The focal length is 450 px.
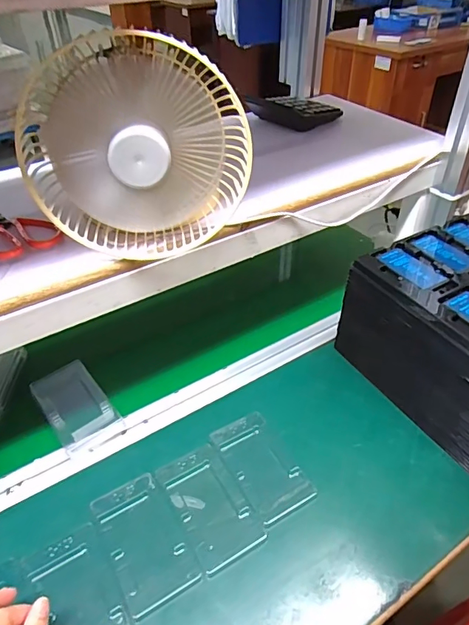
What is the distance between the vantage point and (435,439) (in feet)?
1.827

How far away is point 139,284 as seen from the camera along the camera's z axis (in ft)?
1.594

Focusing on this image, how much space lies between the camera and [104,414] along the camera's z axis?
1.884ft

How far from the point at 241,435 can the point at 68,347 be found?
1.182ft

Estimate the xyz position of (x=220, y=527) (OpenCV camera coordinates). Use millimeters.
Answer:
(-14, 228, 479)

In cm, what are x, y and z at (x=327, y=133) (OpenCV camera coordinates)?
(15.2, -29.4, 74.2)

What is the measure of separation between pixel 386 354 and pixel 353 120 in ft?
1.427

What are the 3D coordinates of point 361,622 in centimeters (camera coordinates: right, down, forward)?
(11.7, 28.4, 41.4)

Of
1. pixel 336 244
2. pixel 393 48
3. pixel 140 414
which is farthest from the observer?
pixel 393 48

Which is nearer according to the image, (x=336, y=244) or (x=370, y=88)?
(x=336, y=244)

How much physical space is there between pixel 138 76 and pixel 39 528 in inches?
18.00

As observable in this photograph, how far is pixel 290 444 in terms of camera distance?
1.801 ft

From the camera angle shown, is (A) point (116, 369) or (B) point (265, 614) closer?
(B) point (265, 614)

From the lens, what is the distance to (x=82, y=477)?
53.2cm

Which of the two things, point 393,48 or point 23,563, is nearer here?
point 23,563

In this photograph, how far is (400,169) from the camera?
0.618 meters

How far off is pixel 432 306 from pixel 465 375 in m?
0.083

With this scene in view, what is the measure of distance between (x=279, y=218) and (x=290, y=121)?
24.3 cm

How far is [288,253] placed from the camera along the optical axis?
109.8 cm

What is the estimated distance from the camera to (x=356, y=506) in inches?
19.48

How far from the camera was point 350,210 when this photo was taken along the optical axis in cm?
60.2

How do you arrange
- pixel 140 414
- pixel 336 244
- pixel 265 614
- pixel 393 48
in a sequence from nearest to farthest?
pixel 265 614 → pixel 140 414 → pixel 336 244 → pixel 393 48

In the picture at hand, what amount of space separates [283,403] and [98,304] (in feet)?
0.913
